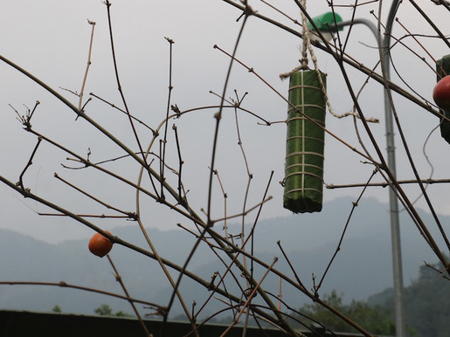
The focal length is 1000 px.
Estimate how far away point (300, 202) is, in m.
1.684
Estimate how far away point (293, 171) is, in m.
1.713
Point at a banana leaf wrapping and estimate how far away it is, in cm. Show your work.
Location: (305, 142)
Edges: (301, 212), (307, 71)
Size in the image = sqrt((307 - 301)^2 + (212 - 71)^2) = 141 px
Physical size ≈ 24.5 cm
Distance from the camera = focal length * physical size / size in the image = 1000 * 24.5 / 141 = 173.8 cm
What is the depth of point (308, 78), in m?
1.773
